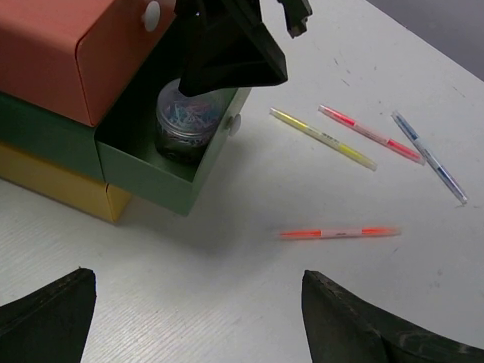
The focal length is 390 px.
Depth of the white knob at pixel (152, 13) from the viewer?
Answer: 29.4 cm.
how far left-right is the yellow pen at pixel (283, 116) relative to the hand
Answer: Right by 9.8 cm.
Measured only along the gripper's pointing direction, how far away from the fingertips is the green drawer at pixel (114, 151)?
Answer: 15.7 cm.
